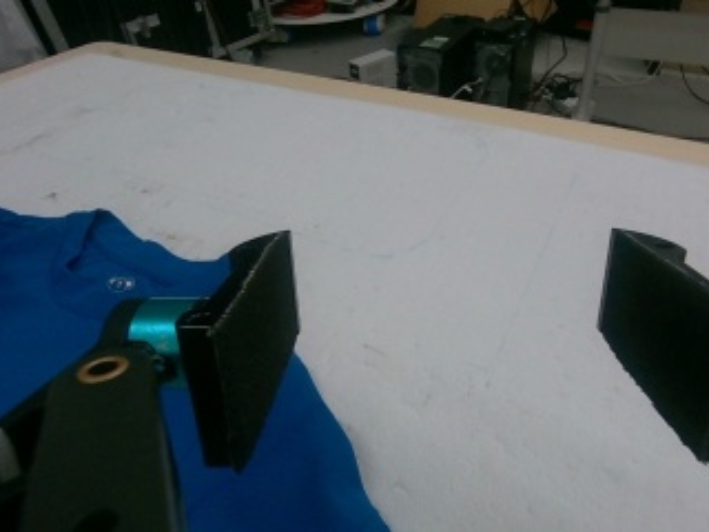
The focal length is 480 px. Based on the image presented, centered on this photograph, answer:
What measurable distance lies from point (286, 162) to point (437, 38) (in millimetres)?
1425

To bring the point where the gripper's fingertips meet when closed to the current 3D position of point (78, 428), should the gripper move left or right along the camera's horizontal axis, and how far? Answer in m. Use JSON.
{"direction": "left", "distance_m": 0.052}

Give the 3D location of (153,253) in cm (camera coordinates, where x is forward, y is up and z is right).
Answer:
(32.5, 0.8, -12.9)

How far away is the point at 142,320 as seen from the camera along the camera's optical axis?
8.3 centimetres

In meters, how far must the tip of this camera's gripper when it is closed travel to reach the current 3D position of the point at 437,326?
0.152

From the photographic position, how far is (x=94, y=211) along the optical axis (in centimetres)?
35.5

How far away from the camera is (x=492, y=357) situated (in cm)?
23.9

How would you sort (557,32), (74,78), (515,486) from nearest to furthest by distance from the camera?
(515,486), (74,78), (557,32)

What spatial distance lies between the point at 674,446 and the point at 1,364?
33.4 cm

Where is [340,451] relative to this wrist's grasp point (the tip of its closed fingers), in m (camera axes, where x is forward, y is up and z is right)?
(0.095, -0.072, -0.025)

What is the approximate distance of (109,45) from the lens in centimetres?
71.8

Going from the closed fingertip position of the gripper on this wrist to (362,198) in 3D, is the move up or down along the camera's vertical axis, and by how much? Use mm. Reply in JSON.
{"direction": "up", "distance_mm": 56}

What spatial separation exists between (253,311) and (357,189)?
0.943 ft

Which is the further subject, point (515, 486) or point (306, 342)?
point (306, 342)

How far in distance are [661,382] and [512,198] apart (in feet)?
0.891

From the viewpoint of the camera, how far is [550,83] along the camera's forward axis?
6.127 ft

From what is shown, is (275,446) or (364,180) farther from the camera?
(364,180)

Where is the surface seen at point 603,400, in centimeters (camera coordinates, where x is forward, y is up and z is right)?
(21.3, -6.2, 11.6)

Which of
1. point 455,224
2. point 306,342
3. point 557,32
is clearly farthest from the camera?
point 557,32

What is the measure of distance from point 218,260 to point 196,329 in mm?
246

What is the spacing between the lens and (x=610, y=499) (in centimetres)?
18.1

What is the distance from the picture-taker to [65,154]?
0.463m

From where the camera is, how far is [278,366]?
0.097 metres

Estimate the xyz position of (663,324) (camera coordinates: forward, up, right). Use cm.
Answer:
(8.0, -1.0, 5.5)

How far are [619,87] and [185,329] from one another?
7.947ft

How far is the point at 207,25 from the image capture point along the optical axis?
86.34 inches
